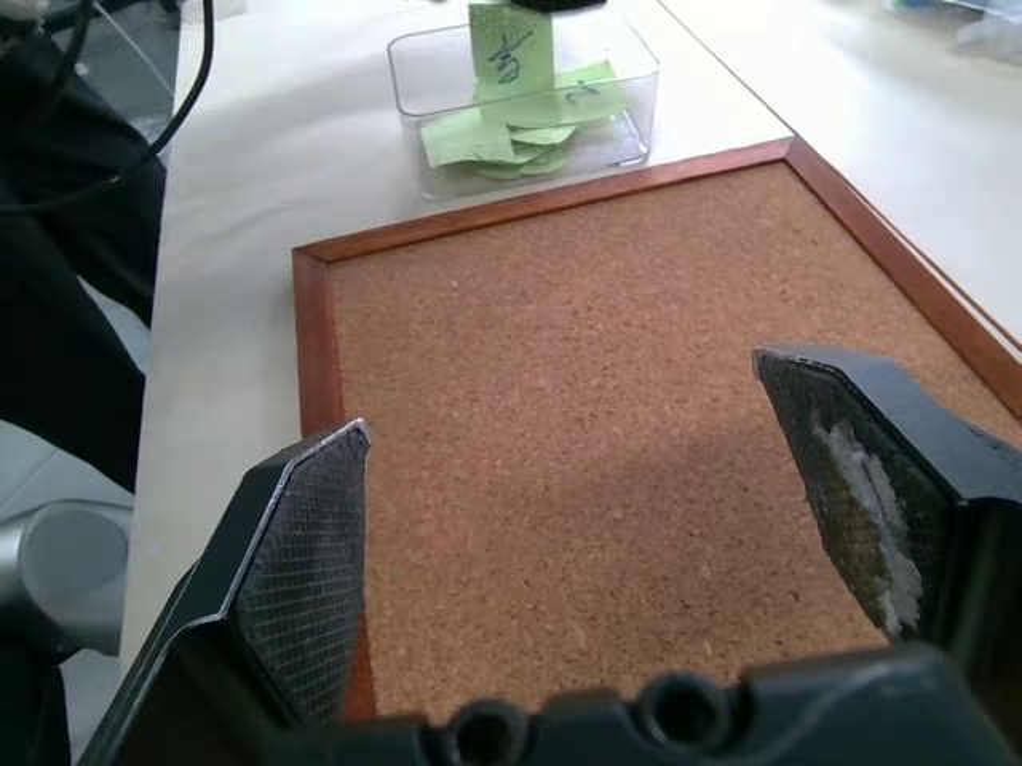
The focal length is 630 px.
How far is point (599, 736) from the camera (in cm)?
4.9
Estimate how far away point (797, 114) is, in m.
0.403
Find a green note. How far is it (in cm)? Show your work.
Position in the image: (459, 136)
Opposite edges: (424, 139), (508, 133)
Span in the image = √((508 - 424)² + (139 - 133)²) = 84 px
True span ≈ 4.9 cm
Depth = focal length × true span / span in the image = 630 × 4.9 / 84 = 36.8 cm
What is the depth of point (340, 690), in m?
0.077
